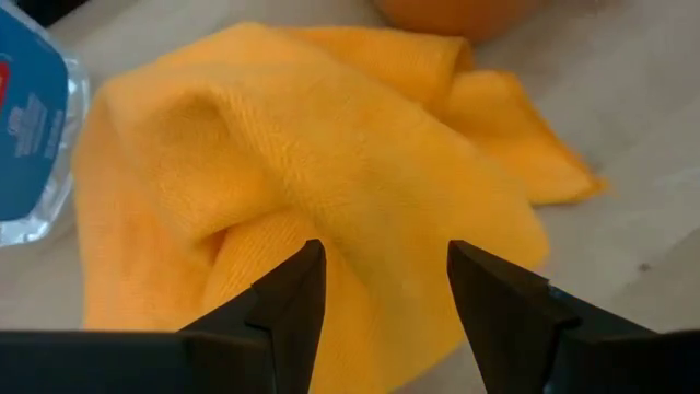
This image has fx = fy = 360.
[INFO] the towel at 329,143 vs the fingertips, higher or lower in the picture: higher
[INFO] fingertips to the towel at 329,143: 0.046 meters
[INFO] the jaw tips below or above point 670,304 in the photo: above
